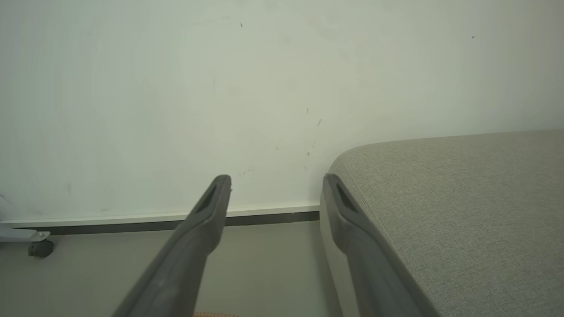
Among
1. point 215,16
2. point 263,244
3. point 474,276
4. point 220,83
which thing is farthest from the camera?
point 263,244

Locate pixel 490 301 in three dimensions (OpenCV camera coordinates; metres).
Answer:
(0.187, 0.128, 0.184)

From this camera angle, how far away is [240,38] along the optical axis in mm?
536

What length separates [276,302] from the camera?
0.53 meters

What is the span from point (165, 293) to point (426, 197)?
0.35m

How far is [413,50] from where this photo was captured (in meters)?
0.55

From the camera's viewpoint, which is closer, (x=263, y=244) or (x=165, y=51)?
(x=165, y=51)

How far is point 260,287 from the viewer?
0.57m

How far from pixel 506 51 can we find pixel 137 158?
1.01 m

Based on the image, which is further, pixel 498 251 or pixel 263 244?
pixel 263 244

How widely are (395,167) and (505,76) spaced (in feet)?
1.56

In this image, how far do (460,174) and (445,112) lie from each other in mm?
348

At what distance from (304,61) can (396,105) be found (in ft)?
0.87

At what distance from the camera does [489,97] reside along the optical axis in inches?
23.39

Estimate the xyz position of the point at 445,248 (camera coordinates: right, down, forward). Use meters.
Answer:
(0.183, 0.100, 0.245)

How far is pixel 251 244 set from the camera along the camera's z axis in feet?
2.28

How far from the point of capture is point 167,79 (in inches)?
22.47

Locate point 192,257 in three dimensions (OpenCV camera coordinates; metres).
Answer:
(-0.029, 0.032, 0.073)

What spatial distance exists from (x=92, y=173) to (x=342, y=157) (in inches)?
28.15

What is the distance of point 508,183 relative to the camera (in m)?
0.31

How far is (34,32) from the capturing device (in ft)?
1.70

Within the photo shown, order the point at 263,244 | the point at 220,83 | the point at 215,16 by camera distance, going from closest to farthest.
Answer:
the point at 215,16 → the point at 220,83 → the point at 263,244

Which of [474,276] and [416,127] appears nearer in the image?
[474,276]
